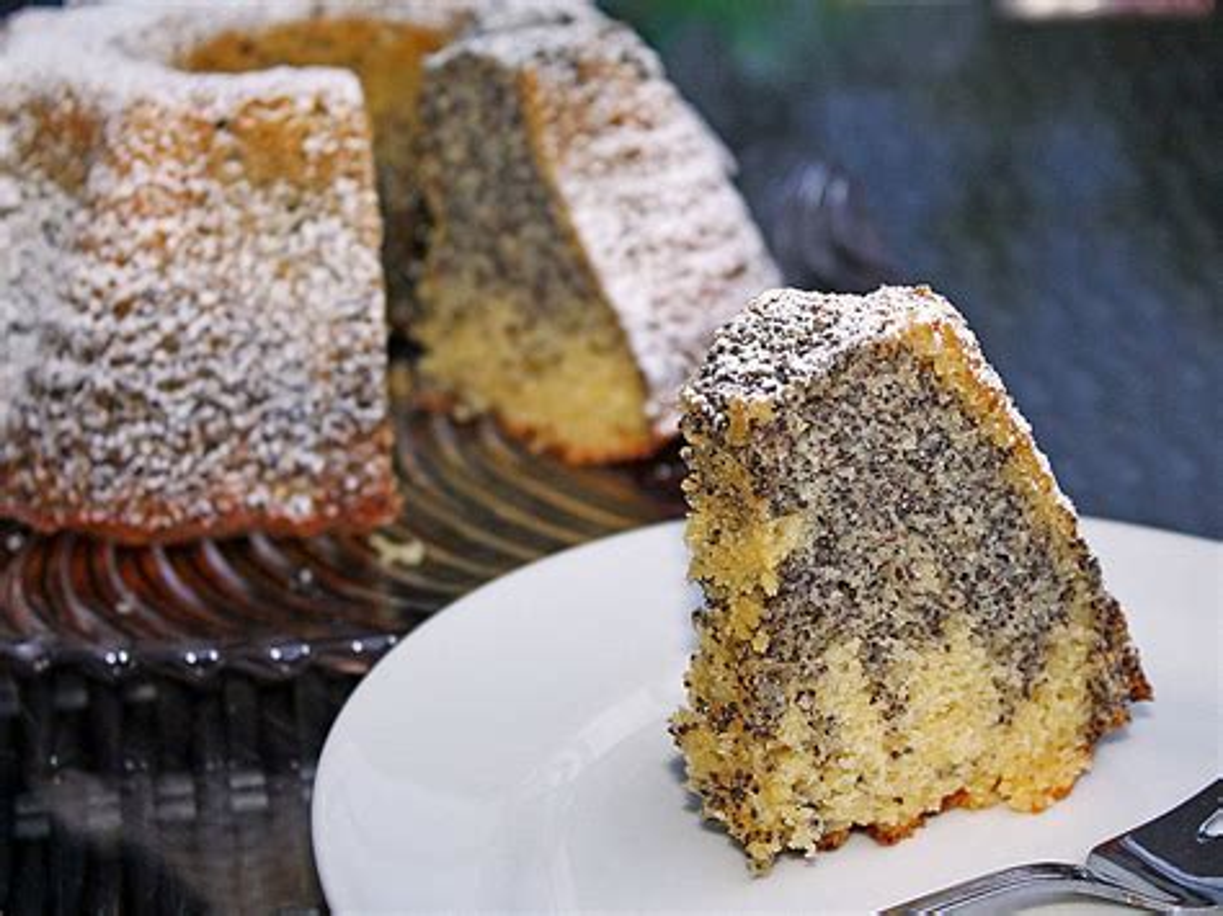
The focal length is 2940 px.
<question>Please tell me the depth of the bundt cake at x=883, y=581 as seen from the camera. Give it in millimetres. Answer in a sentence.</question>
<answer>The distance from the camera to the bundt cake at x=883, y=581 comes out to 504mm.</answer>
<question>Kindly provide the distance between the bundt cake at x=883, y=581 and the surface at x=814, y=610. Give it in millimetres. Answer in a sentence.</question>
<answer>The Euclidean distance from the bundt cake at x=883, y=581 to the surface at x=814, y=610 measures 14mm.</answer>
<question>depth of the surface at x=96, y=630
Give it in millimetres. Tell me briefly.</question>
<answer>The surface at x=96, y=630 appears at a camera distance of 584mm.</answer>
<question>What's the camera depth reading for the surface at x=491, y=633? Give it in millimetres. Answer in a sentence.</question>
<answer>From where the picture was taken, the surface at x=491, y=633 is about 551mm away.</answer>
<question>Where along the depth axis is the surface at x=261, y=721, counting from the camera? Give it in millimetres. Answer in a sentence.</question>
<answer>In this image, the depth of the surface at x=261, y=721 is roughly 563mm.</answer>
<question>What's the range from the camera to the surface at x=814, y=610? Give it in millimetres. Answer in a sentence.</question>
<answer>The camera sees the surface at x=814, y=610 at a depth of 500mm.</answer>
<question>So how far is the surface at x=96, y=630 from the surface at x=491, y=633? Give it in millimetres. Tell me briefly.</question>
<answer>Straight-line distance, the surface at x=96, y=630 to the surface at x=491, y=633: 86mm.</answer>
